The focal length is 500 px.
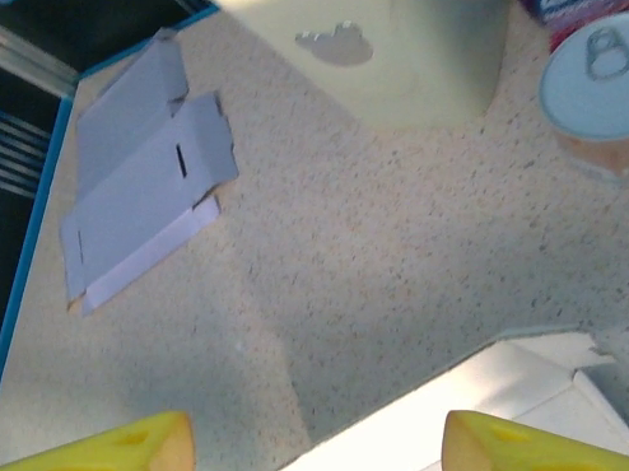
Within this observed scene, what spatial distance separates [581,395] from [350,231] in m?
0.205

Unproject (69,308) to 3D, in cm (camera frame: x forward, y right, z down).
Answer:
(64.2, -32.0, 9.6)

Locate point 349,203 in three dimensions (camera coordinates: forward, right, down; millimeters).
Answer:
(427, 30, -27)

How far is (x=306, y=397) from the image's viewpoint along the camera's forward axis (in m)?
0.393

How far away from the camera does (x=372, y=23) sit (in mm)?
281

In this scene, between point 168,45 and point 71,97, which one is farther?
point 71,97

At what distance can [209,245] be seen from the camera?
517 millimetres

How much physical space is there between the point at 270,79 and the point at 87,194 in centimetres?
31.2

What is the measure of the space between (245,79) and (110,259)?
0.883 feet

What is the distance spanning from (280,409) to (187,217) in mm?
237

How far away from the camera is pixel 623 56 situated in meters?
0.271

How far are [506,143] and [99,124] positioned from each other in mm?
593

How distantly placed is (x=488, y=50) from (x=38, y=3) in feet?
2.174

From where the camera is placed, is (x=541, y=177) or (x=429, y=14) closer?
(x=429, y=14)

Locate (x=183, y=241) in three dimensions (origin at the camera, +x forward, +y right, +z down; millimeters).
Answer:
(543, -142, 7)

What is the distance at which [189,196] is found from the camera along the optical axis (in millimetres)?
540

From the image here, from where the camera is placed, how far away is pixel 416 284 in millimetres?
367

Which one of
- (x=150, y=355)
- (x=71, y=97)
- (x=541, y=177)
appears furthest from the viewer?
(x=71, y=97)

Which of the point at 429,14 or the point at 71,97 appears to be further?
the point at 71,97

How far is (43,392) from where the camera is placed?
2.032 ft

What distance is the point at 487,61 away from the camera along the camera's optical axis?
35.8 cm

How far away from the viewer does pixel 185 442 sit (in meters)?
0.088

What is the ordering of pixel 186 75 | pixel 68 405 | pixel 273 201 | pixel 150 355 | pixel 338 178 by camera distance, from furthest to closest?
pixel 186 75
pixel 68 405
pixel 150 355
pixel 273 201
pixel 338 178
